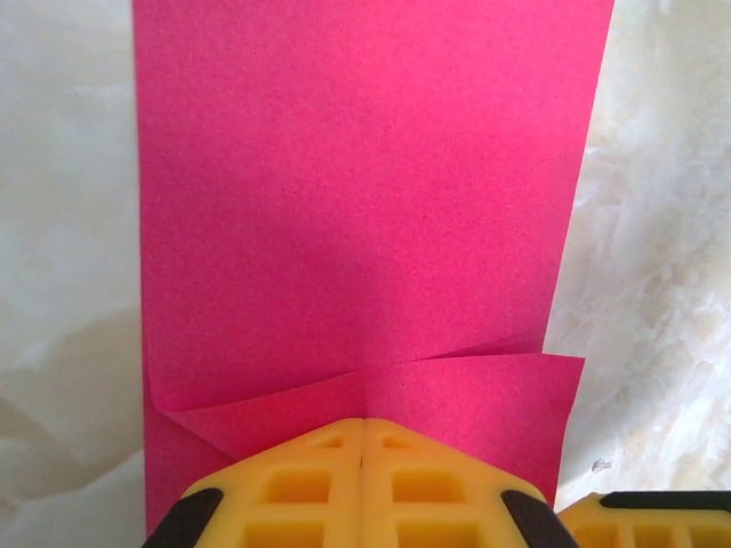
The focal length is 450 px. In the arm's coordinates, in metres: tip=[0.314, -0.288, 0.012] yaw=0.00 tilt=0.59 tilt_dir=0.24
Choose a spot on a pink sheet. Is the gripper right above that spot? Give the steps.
Pink sheet: at (359, 166)
Going straight down, the gripper lands at: (362, 441)
Offset right in the image: about -0.001 m
Offset up in the image: about 0.056 m
Image right, in the arm's axes = (cos(yaw), sin(yaw)) = (cos(0.00), sin(0.00)) = (1.000, 0.000)
Image up, in the arm's axes = (-sin(yaw), cos(yaw)) = (0.000, 1.000)
Move = offset right * image right + offset up * image up = -0.001 * (1.000, 0.000) + 0.056 * (0.000, 1.000) = (-0.001, 0.056) m
Goal = tip + move = (0.314, -0.288) + (-0.001, 0.056) = (0.313, -0.232) m
Distance to move = sqrt((-0.001)^2 + 0.056^2) = 0.056 m
Lined up (within 0.02 m)? 0.056 >= 0.02, so no
